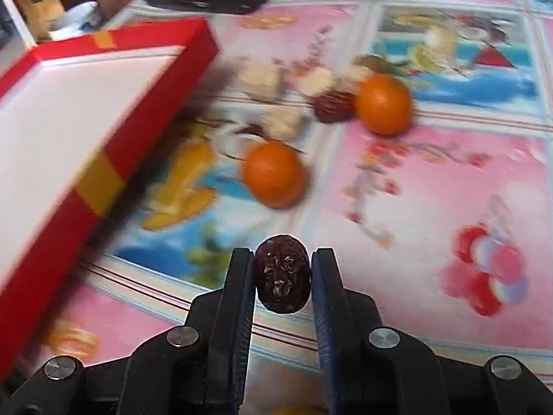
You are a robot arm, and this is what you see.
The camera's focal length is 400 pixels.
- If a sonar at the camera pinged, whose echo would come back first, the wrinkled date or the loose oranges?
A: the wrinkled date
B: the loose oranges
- A: the wrinkled date
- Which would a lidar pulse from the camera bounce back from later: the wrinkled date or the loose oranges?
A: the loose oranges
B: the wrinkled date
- A: the loose oranges
